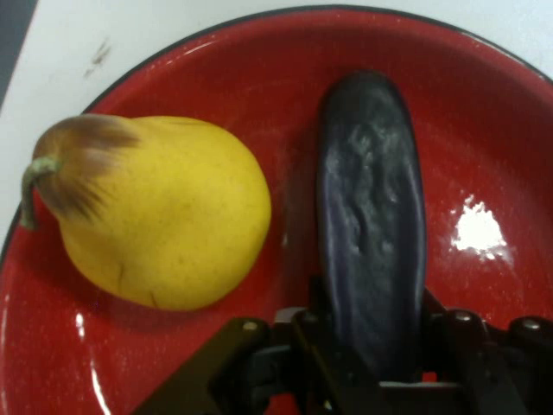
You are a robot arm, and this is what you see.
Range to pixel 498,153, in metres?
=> 0.217 m
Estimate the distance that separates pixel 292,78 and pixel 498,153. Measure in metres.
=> 0.090 m
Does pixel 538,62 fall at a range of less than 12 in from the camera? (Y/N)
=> Y
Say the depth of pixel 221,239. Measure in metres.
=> 0.181 m
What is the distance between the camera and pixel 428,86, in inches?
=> 8.4 in
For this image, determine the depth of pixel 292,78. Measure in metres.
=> 0.221 m
